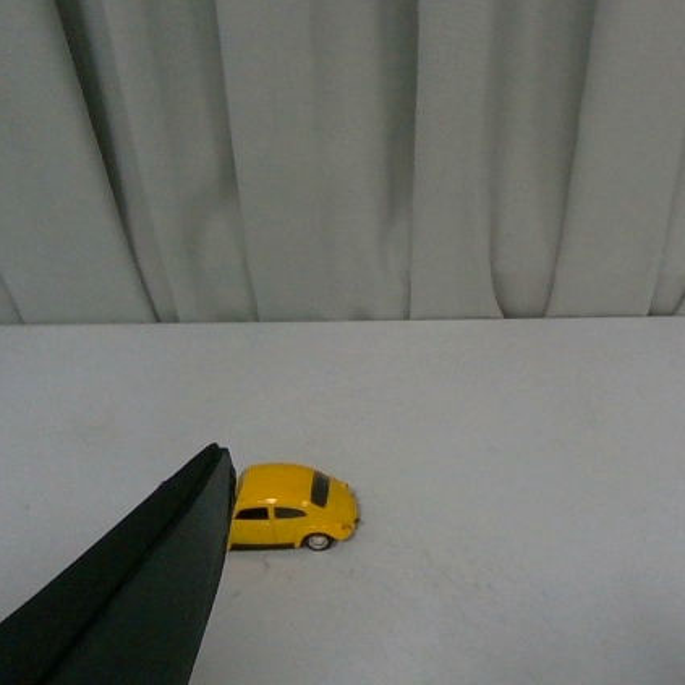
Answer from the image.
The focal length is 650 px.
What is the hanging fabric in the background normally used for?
A curtain like that is normally used to cover a window or screen off a space.
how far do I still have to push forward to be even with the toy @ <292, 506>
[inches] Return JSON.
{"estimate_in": 7.5}
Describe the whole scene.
A small yellow toy car sits on a plain, pale surface, with a pleated grey curtain behind it. A dark, pointed gripper finger reaches in from the lower left and covers part of the car.
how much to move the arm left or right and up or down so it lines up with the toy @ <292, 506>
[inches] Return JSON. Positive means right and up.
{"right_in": -3.1, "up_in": -8.7}
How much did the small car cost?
The photo can't show what the car cost.
